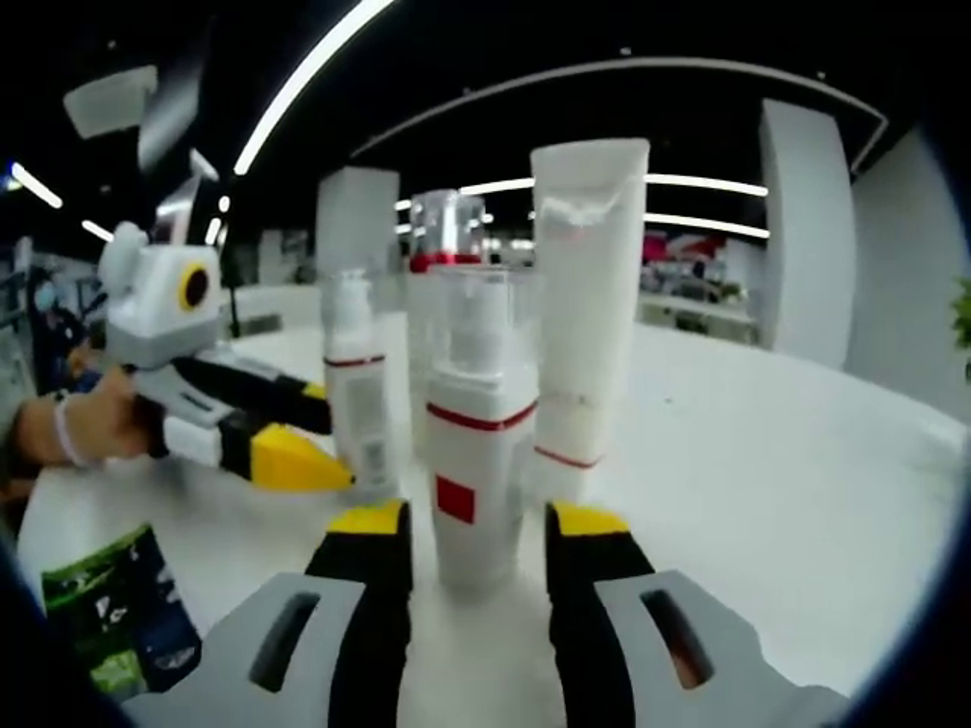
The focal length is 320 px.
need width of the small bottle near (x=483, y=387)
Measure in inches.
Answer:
1.2
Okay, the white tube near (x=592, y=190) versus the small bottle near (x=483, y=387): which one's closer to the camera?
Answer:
small bottle
